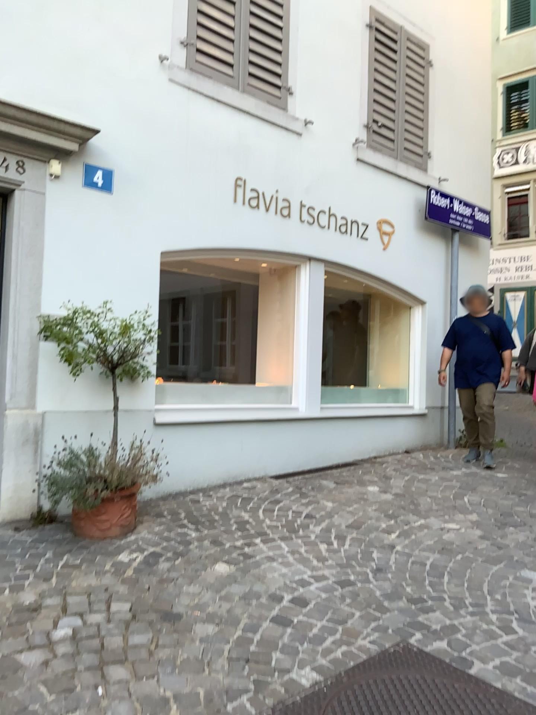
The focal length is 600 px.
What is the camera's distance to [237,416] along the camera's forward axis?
4.66m

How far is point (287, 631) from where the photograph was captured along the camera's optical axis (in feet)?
7.74

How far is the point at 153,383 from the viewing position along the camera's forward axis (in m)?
3.99

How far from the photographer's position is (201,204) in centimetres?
442

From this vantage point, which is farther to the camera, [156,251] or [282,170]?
[282,170]

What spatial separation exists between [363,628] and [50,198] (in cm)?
296

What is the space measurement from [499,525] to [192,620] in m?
2.20

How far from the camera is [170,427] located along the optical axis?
4246mm

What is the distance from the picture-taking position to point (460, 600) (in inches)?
107

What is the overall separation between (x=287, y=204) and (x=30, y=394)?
258 centimetres

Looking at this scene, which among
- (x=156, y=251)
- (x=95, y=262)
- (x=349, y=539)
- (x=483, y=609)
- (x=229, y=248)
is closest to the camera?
(x=483, y=609)

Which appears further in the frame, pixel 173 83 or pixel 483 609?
pixel 173 83

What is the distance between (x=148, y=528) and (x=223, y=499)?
704mm

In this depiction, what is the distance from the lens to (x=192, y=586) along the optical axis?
273 cm

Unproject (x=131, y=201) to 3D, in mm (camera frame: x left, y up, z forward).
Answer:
(916, 1003, 4031)

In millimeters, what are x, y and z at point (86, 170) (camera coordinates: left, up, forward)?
(1155, 1148, 3822)

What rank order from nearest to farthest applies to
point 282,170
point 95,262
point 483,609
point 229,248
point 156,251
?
point 483,609, point 95,262, point 156,251, point 229,248, point 282,170

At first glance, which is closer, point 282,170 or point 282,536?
point 282,536

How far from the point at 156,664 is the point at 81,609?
0.54m

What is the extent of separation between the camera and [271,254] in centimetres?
478

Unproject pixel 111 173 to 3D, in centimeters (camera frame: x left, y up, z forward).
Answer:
(102, 116, 394)

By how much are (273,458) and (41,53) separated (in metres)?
3.27

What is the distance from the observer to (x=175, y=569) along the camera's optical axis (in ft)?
9.57
